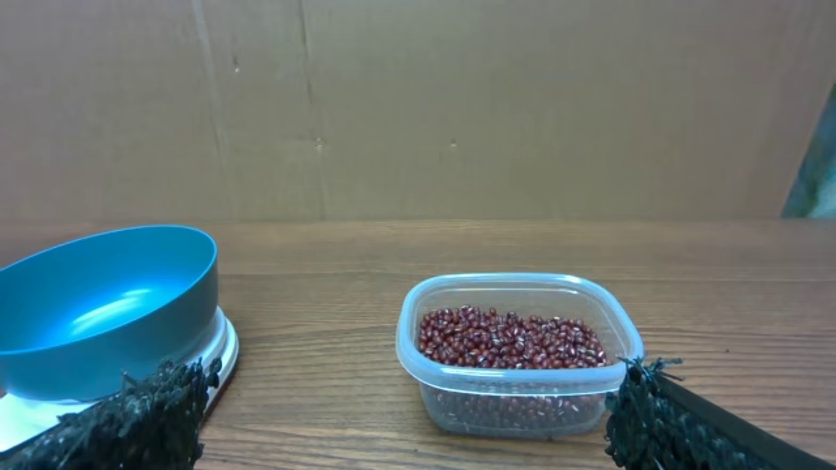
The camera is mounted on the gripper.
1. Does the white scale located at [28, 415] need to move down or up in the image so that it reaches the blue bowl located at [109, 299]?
up
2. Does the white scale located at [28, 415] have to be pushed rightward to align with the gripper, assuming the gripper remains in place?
Yes.
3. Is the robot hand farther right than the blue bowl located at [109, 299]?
Yes.
